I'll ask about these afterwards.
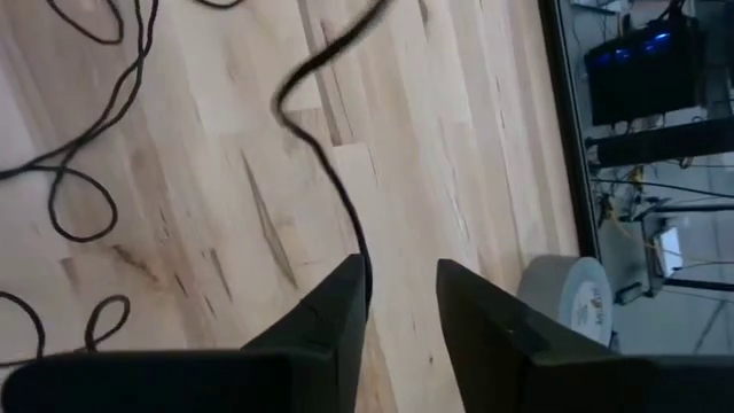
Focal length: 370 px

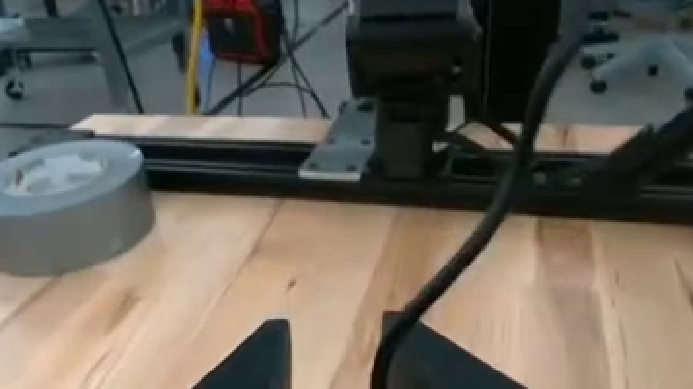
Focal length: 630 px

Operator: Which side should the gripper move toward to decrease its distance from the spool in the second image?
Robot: Left.
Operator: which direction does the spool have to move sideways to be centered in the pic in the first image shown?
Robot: Left.
